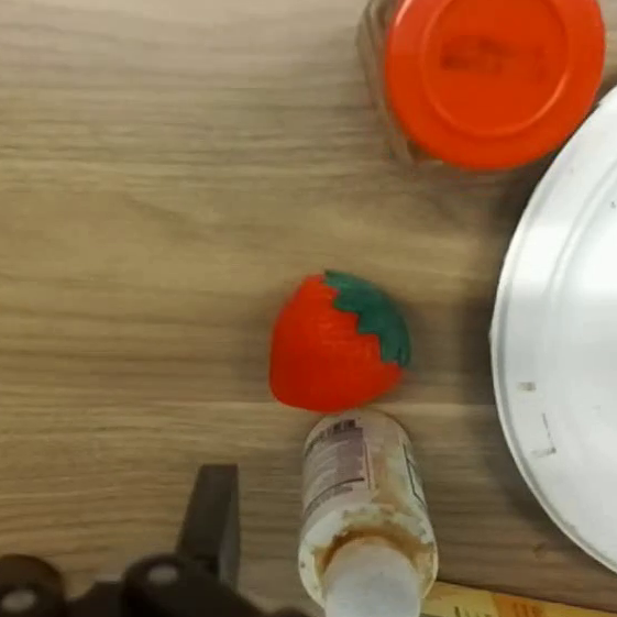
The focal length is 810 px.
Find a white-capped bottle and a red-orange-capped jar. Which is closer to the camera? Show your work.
White-capped bottle: at (367, 558), depth ≈ 21.9 cm
Red-orange-capped jar: at (480, 50), depth ≈ 15.9 cm
Comparison: 15.9 < 21.9
Closer to the camera: red-orange-capped jar
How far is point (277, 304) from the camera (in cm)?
28.9
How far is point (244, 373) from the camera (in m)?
0.299
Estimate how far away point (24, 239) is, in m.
0.285
